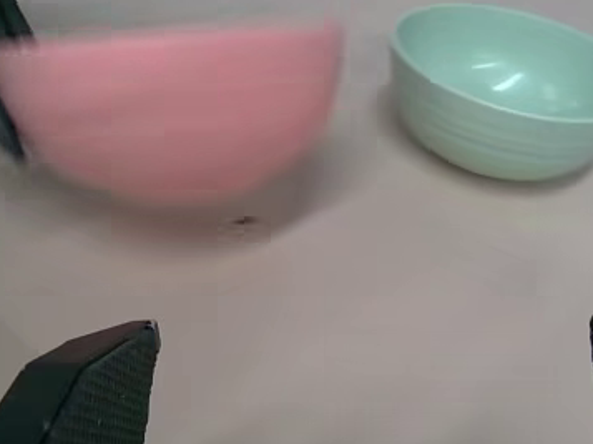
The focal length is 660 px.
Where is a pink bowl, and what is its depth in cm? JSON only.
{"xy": [171, 102], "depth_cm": 20.5}
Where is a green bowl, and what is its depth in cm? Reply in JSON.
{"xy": [519, 85], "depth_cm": 37.9}
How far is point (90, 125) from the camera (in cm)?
20.8
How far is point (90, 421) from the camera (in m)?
0.07
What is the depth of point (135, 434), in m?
0.09
